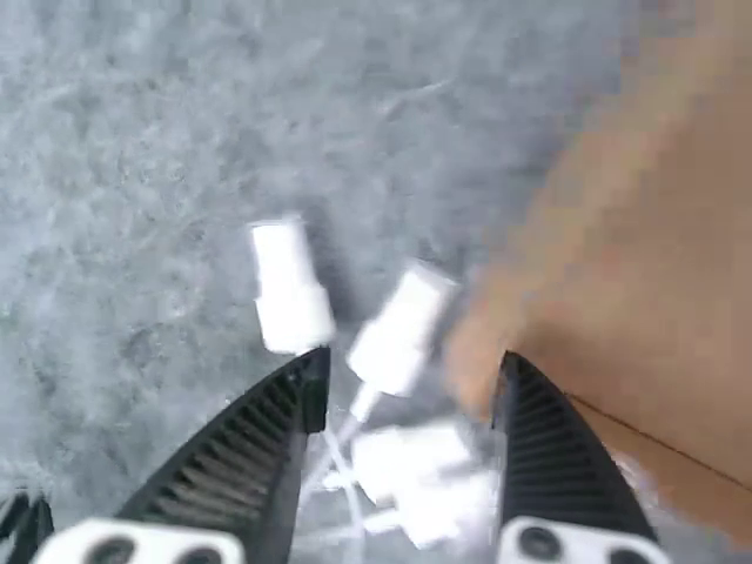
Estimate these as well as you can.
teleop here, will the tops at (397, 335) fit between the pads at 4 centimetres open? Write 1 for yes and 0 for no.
1

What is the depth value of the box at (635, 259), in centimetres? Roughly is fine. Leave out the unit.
19

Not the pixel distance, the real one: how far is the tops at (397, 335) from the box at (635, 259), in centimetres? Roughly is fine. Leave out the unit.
9

